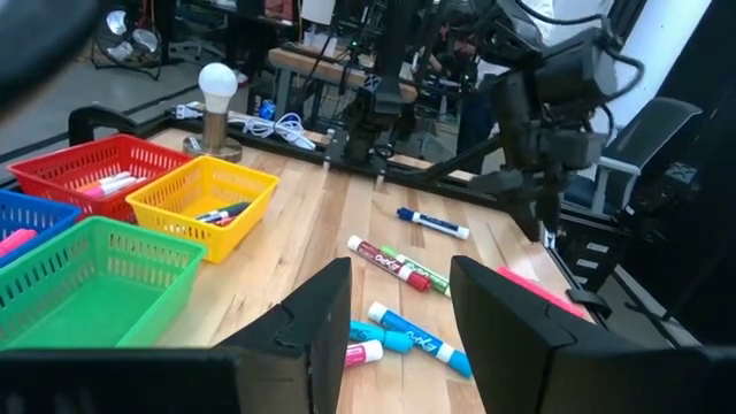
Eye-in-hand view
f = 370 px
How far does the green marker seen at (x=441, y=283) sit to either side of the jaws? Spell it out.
Right: three inches

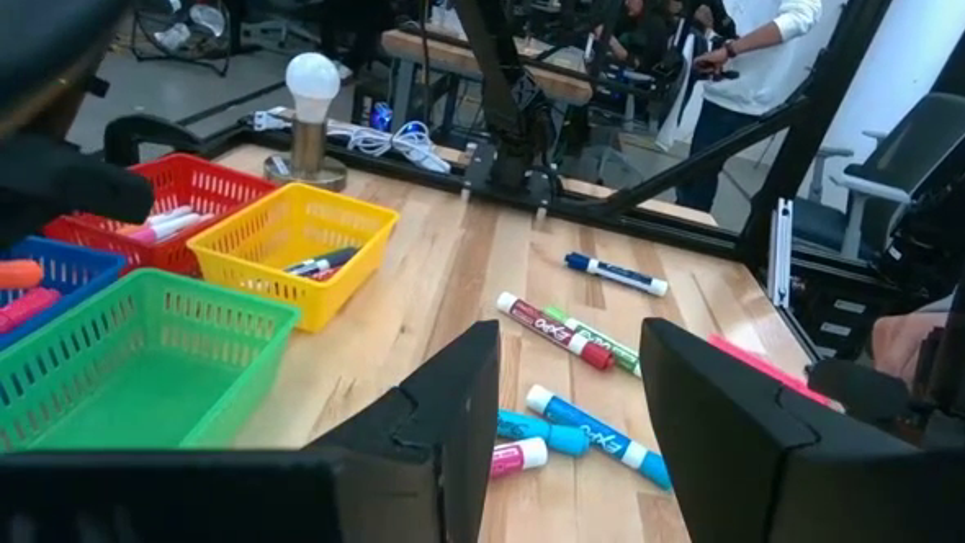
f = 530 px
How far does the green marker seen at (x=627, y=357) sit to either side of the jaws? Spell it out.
Right: three inches

